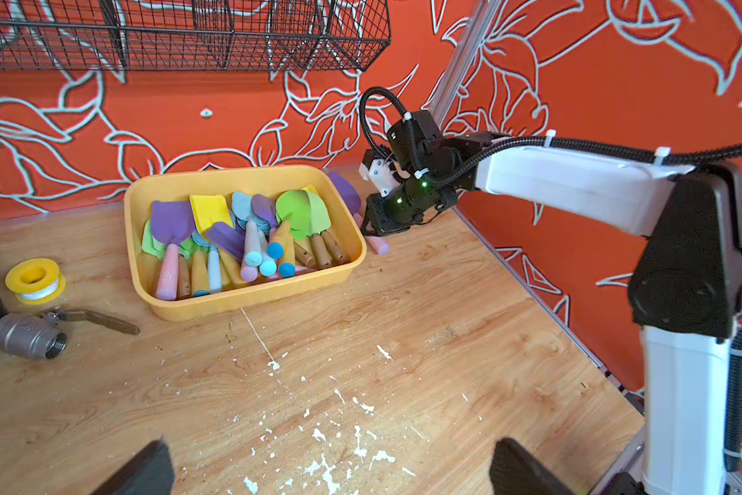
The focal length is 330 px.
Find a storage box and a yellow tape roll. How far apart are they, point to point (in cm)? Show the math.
Storage box: at (252, 180), depth ~ 61.8 cm
Yellow tape roll: at (36, 281), depth ~ 46.2 cm
Offset in the image plane ~ 31.7 cm
Depth offset = 61.8 - 46.2 = 15.6 cm
Straight-line distance = sqrt(offset in the image plane**2 + depth offset**2) = sqrt(31.7**2 + 15.6**2) = 35.3 cm
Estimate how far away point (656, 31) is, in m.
0.51
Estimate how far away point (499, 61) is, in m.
0.72
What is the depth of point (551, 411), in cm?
53.8
